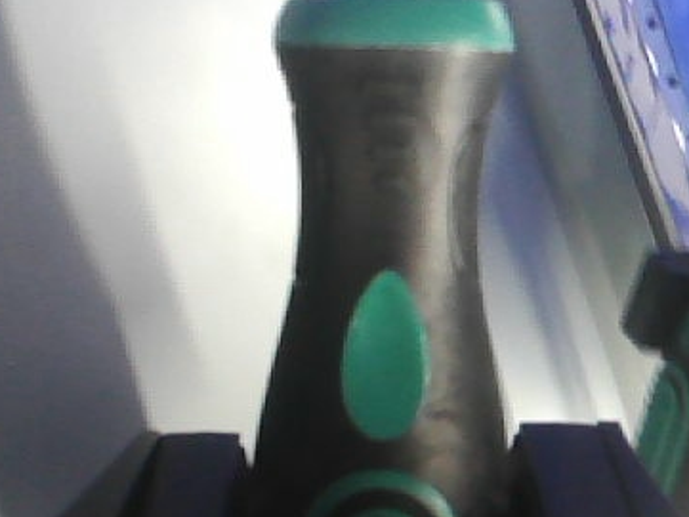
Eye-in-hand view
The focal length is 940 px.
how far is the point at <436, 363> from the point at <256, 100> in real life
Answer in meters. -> 0.127 meters
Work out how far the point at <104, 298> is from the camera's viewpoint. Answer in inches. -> 6.7 inches
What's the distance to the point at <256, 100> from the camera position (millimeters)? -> 213 millimeters
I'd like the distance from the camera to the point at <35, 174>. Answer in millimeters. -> 168 millimeters
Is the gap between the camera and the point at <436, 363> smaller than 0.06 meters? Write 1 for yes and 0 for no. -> 0
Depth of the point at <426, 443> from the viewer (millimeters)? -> 98 millimeters
